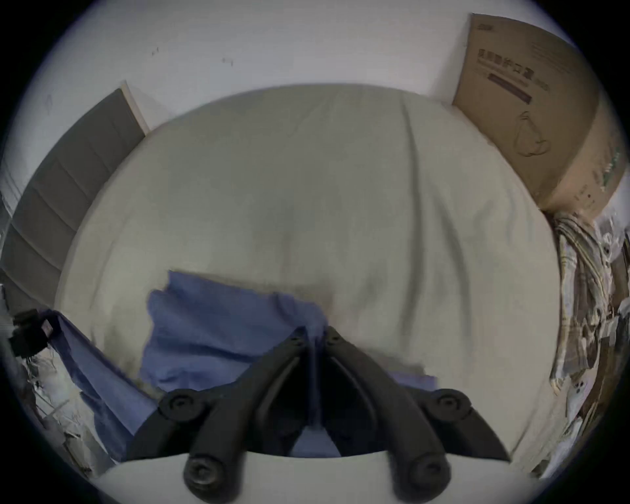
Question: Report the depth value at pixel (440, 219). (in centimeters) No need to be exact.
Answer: around 19 centimeters

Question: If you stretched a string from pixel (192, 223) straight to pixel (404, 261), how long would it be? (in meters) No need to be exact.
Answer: around 0.26 meters

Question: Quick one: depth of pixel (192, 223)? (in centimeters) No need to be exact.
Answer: around 21 centimeters

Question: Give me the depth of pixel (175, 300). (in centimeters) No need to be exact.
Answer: around 16 centimeters

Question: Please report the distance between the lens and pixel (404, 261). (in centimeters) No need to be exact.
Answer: around 17 centimeters

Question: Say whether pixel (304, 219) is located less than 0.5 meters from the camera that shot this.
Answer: yes

